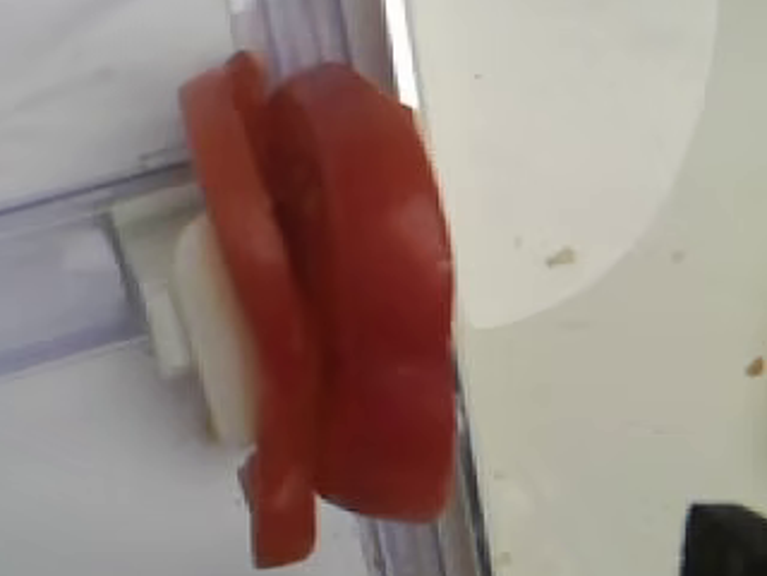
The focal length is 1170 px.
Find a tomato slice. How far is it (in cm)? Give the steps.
Location: (226, 97)
Edge pixels: (222, 68), (301, 558)
Span in the image = sqrt((301 - 222)^2 + (558 - 68)^2) = 496 px
Physical span: about 8.5 cm
Distance = focal length * physical span / span in the image = 1170 * 8.5 / 496 = 20.1 cm
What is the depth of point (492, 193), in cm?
23.9
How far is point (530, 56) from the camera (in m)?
0.230
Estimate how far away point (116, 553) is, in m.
0.256
